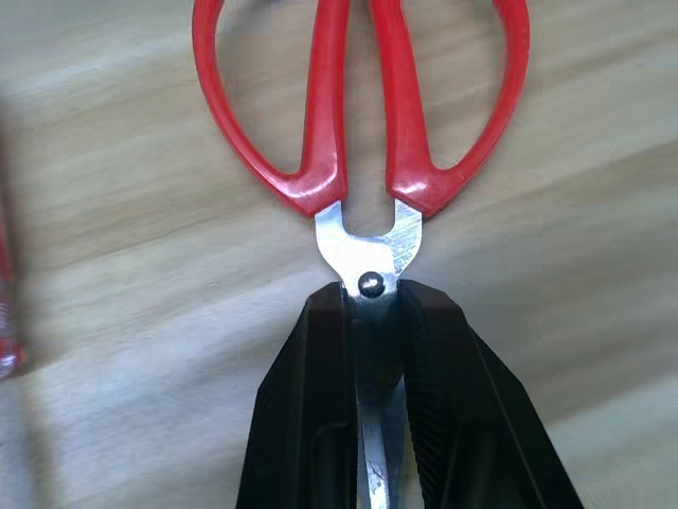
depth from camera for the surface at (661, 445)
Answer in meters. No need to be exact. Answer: About 0.10 meters.
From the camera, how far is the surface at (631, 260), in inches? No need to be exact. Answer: About 4 inches.
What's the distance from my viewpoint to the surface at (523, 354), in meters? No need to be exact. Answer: About 0.10 meters.
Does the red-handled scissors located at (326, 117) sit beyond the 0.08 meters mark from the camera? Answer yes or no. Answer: Yes.
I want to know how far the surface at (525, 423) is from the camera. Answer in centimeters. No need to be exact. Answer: About 6 centimeters.
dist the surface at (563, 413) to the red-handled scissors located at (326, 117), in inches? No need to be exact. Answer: About 4 inches.
